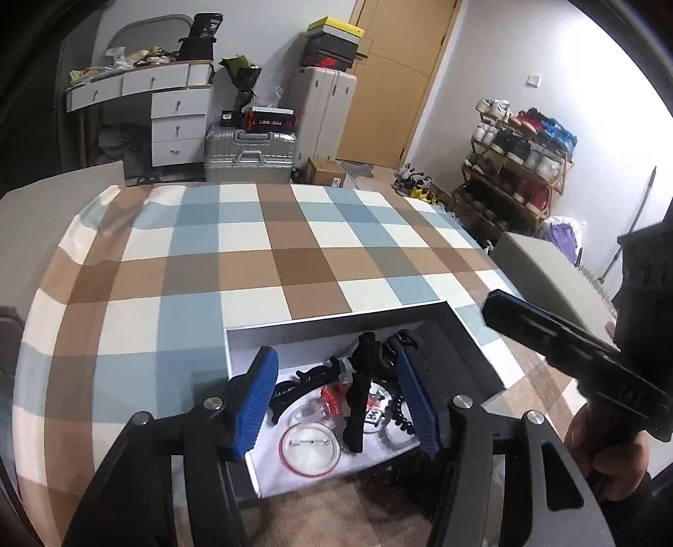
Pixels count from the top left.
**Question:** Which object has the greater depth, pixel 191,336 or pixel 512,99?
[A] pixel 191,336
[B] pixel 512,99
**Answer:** [B]

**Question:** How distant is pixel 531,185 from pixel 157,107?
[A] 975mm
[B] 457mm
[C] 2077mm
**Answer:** [C]

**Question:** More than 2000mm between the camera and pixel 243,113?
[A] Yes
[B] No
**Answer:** [B]

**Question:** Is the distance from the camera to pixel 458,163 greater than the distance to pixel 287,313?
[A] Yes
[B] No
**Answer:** [A]

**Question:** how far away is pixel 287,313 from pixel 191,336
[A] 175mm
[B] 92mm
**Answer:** [B]

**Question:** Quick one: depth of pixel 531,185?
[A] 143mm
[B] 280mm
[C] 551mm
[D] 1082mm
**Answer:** [D]

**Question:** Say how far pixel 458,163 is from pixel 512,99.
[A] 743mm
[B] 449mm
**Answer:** [A]

